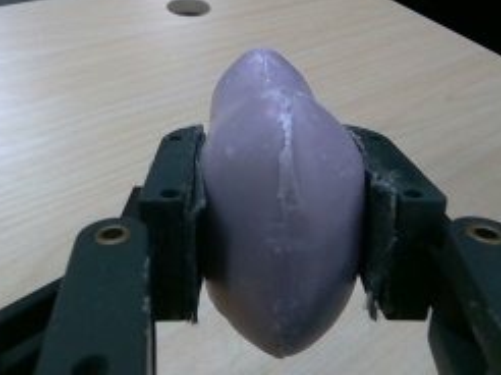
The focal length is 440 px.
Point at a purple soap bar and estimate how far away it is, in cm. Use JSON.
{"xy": [282, 170], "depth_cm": 7.3}
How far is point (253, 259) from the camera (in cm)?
7.5
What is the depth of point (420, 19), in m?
0.542
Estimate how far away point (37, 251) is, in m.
0.251
